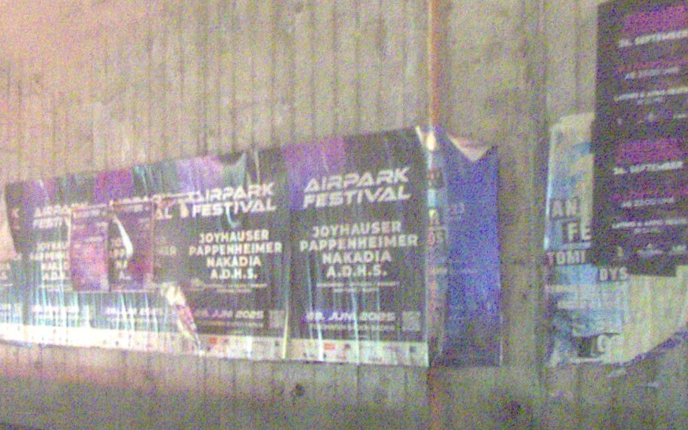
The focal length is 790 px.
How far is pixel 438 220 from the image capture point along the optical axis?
284 centimetres

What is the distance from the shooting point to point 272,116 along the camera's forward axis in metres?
3.23

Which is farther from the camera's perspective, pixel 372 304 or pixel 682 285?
pixel 372 304

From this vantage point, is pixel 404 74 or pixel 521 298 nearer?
pixel 521 298

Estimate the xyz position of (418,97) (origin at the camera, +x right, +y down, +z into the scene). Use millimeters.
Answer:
(251, -401, 2896)

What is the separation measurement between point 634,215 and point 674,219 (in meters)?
0.10

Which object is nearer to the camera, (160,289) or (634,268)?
(634,268)

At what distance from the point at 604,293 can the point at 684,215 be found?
12.2 inches

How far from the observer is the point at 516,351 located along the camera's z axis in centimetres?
270

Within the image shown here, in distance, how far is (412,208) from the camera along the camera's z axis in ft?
9.44

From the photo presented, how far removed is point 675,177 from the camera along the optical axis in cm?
247

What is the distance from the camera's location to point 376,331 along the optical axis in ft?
9.48

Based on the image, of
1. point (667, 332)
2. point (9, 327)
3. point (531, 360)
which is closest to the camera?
point (667, 332)

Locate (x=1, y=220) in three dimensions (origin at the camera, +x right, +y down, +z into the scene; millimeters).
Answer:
(-1862, 23, 4056)

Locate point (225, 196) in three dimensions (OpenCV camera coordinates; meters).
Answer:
(-0.50, -0.08, 3.31)

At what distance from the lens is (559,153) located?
2.67 m

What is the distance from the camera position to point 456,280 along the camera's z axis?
9.31 feet

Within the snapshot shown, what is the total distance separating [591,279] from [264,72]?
1.49 m

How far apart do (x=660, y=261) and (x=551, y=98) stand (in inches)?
23.3

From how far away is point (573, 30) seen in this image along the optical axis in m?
2.65

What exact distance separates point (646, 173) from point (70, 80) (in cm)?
270

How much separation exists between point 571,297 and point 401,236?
2.03 ft

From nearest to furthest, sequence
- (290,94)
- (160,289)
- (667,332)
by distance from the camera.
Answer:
(667,332)
(290,94)
(160,289)
